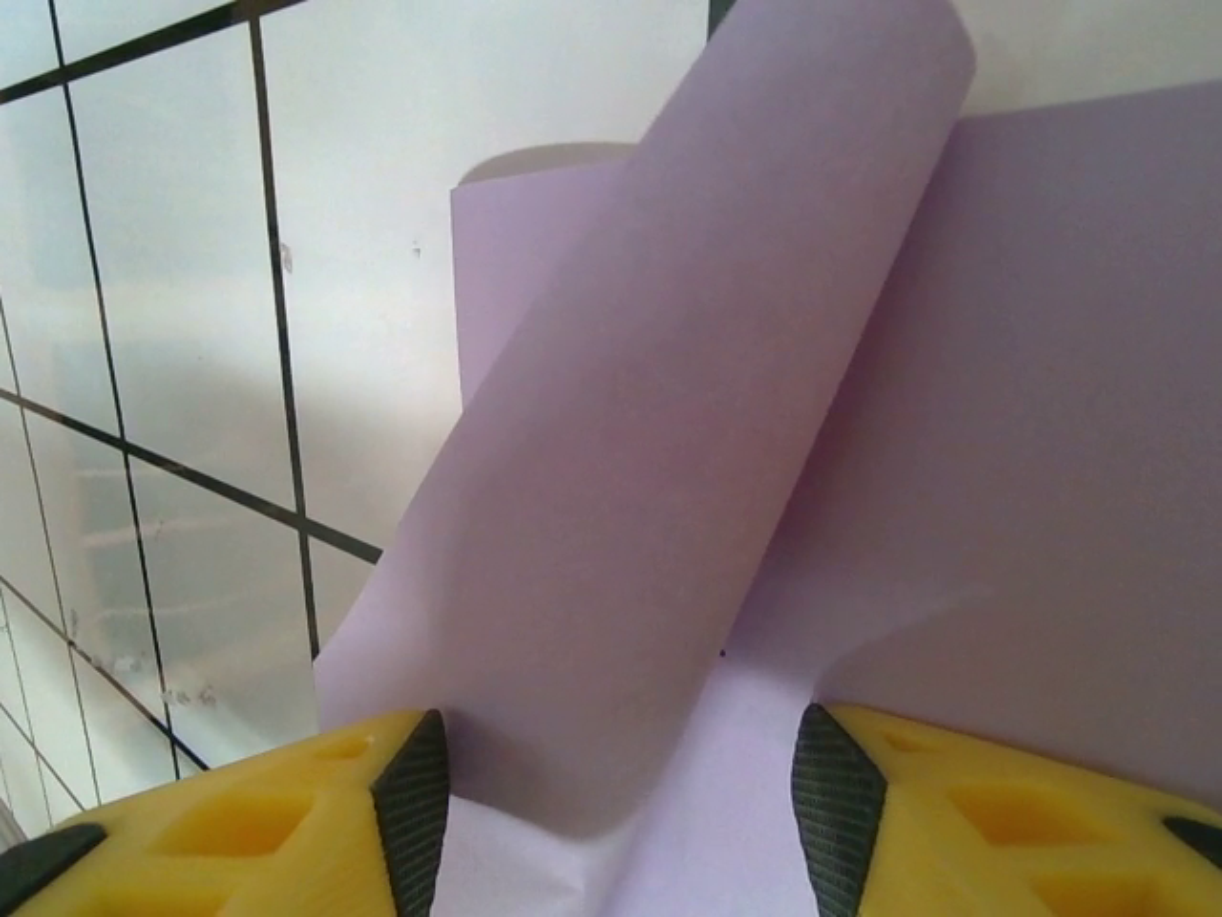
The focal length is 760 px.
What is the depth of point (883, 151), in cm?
7.5
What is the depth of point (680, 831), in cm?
11.0
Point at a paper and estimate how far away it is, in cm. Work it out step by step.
Location: (558, 587)
Edge pixels: (531, 309), (807, 453)
Size in the image = sqrt((807 - 531)**2 + (453 - 309)**2) = 311 px
Actual size ~ 4.0 cm
Distance = focal length * actual size / size in the image = 760 * 4.0 / 311 = 9.8 cm
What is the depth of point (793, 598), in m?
0.091
